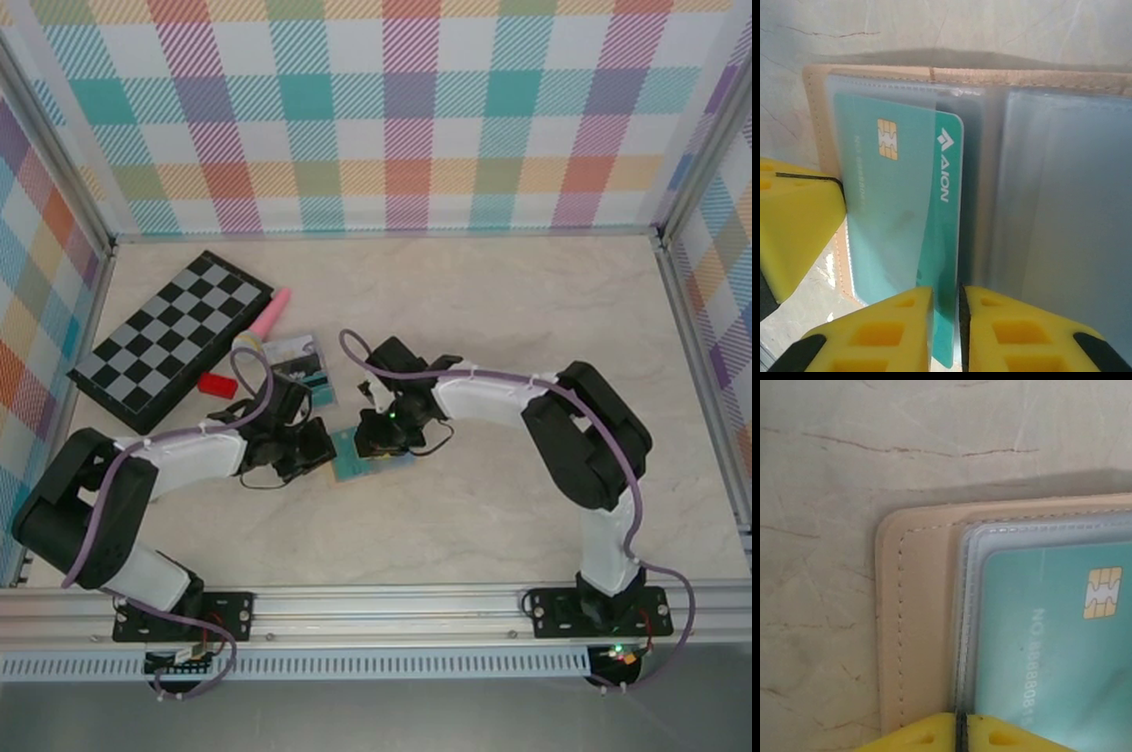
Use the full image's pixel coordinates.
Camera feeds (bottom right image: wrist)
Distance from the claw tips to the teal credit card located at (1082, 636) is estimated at 3 centimetres.
